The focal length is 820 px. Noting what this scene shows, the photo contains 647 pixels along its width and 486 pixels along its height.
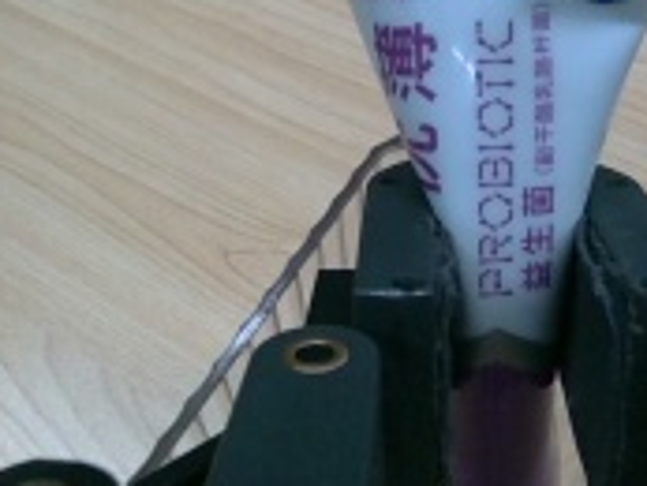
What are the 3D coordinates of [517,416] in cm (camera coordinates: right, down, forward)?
(2.2, 1.9, 8.9)

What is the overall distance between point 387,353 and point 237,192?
8.01 inches

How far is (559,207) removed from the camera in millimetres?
83

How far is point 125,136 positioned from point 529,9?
0.236 metres

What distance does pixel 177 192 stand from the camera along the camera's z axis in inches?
10.91

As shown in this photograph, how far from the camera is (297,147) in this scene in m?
0.287

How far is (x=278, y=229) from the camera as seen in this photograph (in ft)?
0.875

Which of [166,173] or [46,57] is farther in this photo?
[46,57]

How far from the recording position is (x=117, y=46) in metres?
0.321

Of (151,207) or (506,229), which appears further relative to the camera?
(151,207)

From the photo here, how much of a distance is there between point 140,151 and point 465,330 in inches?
8.61

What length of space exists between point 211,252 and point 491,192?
188 millimetres

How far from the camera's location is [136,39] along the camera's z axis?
0.322 meters

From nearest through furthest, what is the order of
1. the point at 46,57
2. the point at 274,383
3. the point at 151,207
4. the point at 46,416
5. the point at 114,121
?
the point at 274,383 < the point at 46,416 < the point at 151,207 < the point at 114,121 < the point at 46,57

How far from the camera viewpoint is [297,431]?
0.063 meters

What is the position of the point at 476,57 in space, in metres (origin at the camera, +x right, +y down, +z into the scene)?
(0.015, -0.018, 0.077)

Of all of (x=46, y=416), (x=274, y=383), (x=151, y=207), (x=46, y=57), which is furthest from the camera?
(x=46, y=57)

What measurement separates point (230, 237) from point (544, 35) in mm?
198

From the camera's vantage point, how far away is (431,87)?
79 millimetres

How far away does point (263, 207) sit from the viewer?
0.893ft

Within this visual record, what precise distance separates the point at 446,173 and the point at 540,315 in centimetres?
1.9

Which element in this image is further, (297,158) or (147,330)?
(297,158)

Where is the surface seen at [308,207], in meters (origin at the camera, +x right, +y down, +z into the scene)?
(-0.004, -0.012, 0.272)
